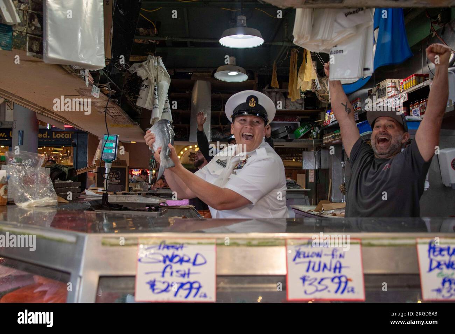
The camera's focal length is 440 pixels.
Set the gripper width for the paper on counter seen at (176, 270): how wide is it (meters)? Answer in JSON.
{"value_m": 0.25}
Which of these two is further from the camera: the paper on counter seen at (176, 270), the white naval combination cap? Answer in JSON.
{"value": "white naval combination cap"}
length the white naval combination cap please
Answer in meters. Answer in JSON.
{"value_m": 0.29}
